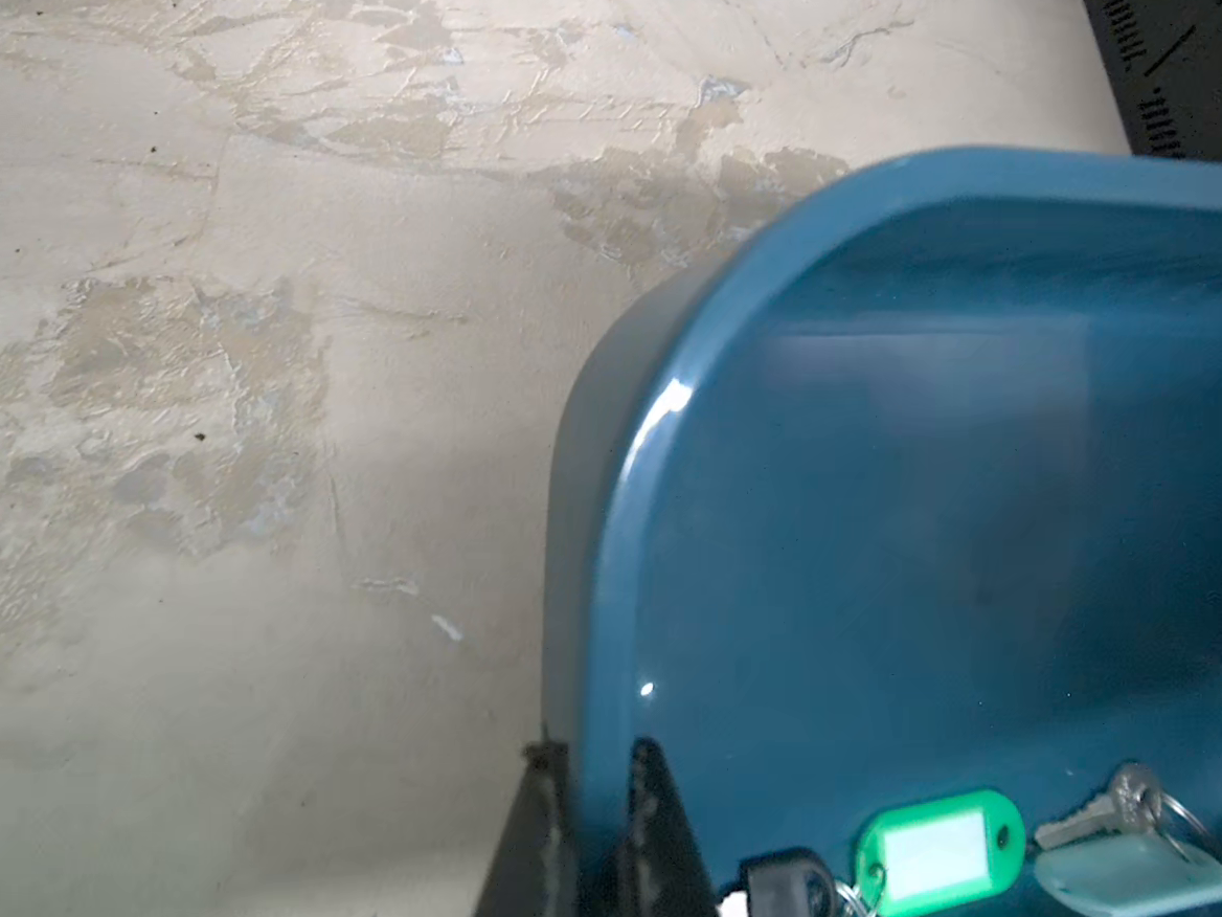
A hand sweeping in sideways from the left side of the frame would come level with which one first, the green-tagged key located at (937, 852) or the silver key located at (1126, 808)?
The green-tagged key.
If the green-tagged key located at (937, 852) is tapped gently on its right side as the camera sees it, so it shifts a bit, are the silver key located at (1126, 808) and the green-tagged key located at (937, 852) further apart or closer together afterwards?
Further apart.
